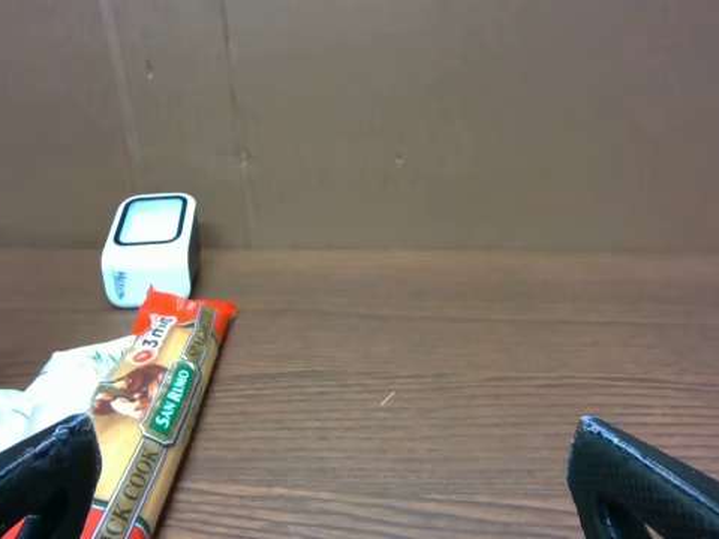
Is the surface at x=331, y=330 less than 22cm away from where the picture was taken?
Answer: No
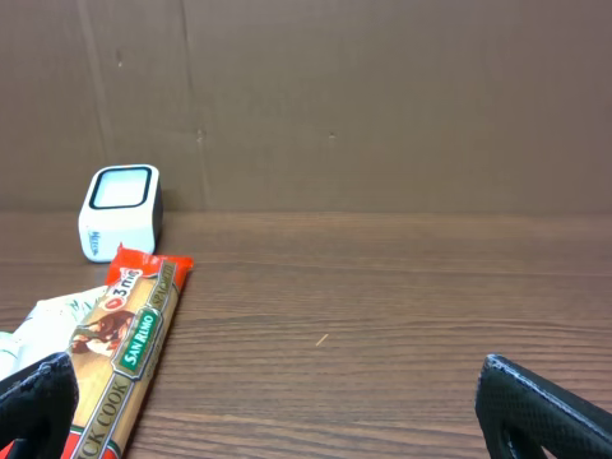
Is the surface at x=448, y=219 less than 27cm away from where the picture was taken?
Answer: No
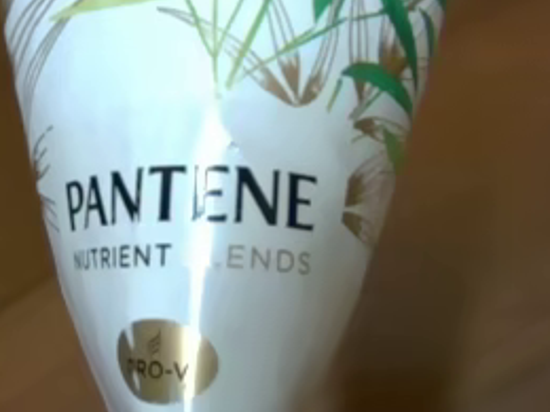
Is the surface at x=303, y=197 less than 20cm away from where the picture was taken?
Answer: Yes
